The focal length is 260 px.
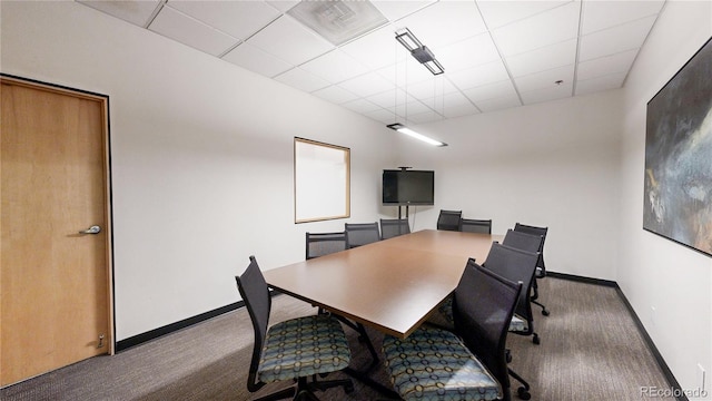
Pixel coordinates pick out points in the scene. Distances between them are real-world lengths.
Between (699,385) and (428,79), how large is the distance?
135 inches

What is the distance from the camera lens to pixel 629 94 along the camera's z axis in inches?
128

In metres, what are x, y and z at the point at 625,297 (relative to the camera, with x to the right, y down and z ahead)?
(3.23, 1.17, 3.11)

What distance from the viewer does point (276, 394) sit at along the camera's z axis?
163 cm

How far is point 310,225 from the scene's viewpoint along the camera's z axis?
403cm

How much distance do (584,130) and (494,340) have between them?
4280 millimetres

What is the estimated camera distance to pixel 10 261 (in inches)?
72.4

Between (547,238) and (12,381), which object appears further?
(547,238)

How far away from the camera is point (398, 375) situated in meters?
1.24

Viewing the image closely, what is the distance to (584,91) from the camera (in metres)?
3.79

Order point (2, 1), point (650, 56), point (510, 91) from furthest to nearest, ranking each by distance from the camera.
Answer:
1. point (510, 91)
2. point (650, 56)
3. point (2, 1)

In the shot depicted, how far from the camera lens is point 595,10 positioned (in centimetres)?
209

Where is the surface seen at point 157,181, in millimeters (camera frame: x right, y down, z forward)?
(-1882, -185, 2459)

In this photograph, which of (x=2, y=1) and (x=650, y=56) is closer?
(x=2, y=1)

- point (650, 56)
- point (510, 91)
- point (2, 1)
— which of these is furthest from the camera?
point (510, 91)

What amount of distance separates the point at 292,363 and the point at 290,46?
275 cm

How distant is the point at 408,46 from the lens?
243 centimetres

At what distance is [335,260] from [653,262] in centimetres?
274

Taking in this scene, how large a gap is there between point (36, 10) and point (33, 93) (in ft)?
1.88

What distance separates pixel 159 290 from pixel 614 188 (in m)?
5.82

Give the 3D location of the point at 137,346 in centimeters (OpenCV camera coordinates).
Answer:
(-193, 129, 229)

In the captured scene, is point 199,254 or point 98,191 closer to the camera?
point 98,191

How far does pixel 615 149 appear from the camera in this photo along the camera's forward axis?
12.2ft
